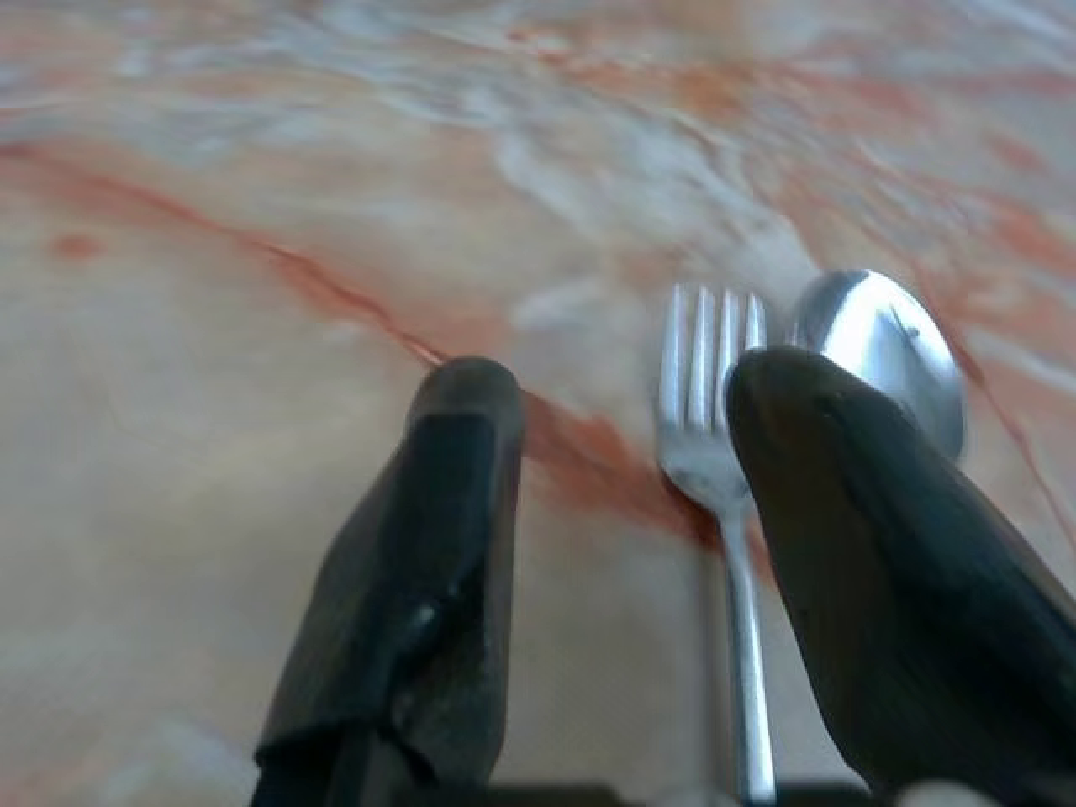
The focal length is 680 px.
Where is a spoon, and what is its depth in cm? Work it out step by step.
Position in the image: (853, 318)
Endpoints: (810, 288), (964, 401)
Apparent size = sqrt((964 - 810)^2 + (401 - 288)^2) = 191 px
Real size: about 4.4 cm
Depth = focal length * real size / apparent size = 680 * 4.4 / 191 = 15.7 cm
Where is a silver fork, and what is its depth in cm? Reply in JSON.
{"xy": [696, 454], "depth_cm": 14.9}
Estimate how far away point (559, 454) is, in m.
0.147
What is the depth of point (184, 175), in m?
0.203
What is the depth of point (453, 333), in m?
0.169
